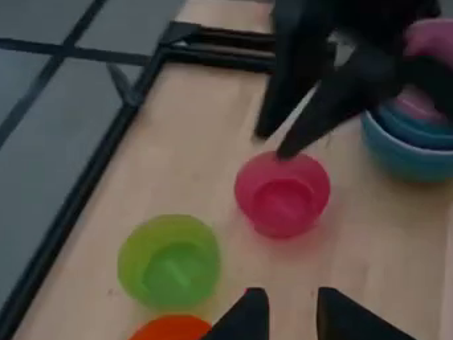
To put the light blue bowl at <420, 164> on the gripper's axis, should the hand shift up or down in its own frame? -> Down
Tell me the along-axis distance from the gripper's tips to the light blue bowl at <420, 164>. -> 40.6 centimetres
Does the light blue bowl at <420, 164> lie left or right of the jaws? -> Right
